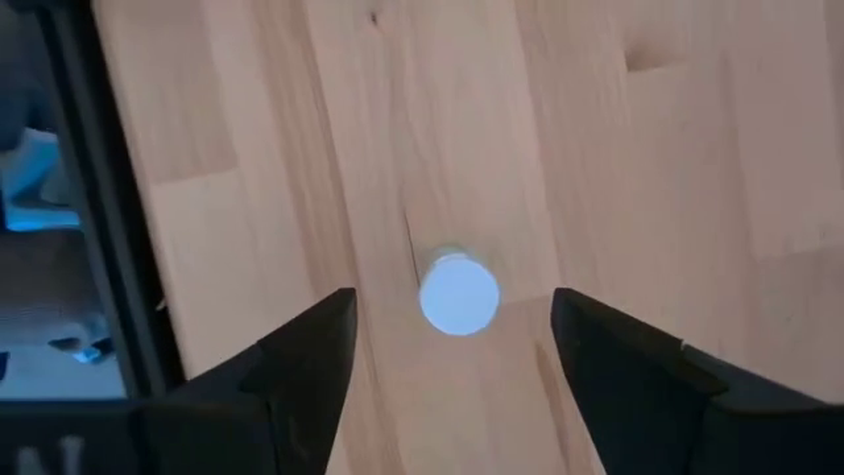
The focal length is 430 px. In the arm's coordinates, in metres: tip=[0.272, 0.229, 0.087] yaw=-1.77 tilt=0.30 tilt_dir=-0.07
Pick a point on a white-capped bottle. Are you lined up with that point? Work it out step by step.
White-capped bottle: at (459, 293)
Spot straight below the gripper: (458, 285)
Gap right in the image ~ 0.001 m
Gap up in the image ~ -0.003 m
Image right, in the arm's axes = (cos(yaw), sin(yaw)) = (cos(-1.77), sin(-1.77)) = (-0.198, -0.980)
Image up, in the arm's axes = (-sin(yaw), cos(yaw)) = (0.980, -0.198)
Move = gap right * image right + gap up * image up = 0.001 * (-0.198, -0.980) + (-0.003) * (0.980, -0.198) = (-0.003, 0.000) m
Goal = tip + move = (0.272, 0.229) + (-0.003, 0.000) = (0.269, 0.229) m
Length of the move = sqrt((-0.003)**2 + 0.000**2) = 0.003 m
Lined up (within 0.02 m)? 0.003 < 0.02, so yes
